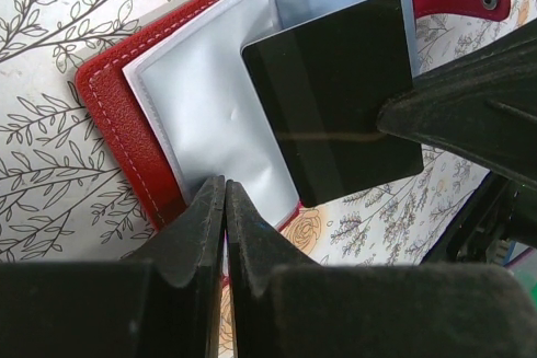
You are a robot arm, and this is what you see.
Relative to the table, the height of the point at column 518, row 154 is 7 cm.
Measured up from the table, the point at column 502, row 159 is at 7 cm.
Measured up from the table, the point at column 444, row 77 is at 5 cm.
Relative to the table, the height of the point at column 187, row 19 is 0 cm.
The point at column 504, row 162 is 7 cm above the table.
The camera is 12 cm above the table.
